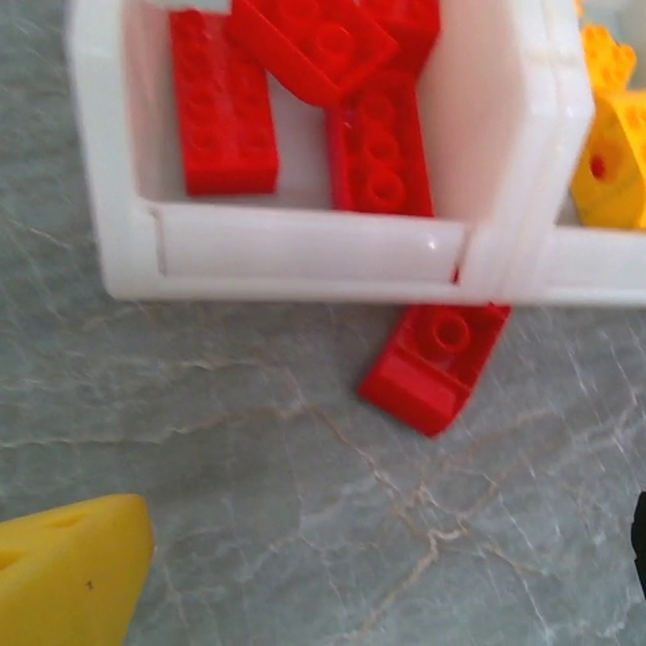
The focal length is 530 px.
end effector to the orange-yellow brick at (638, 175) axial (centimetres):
14.1
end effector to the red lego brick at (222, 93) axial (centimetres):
12.7
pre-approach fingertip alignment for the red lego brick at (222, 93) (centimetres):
5.7 left and 6.5 up
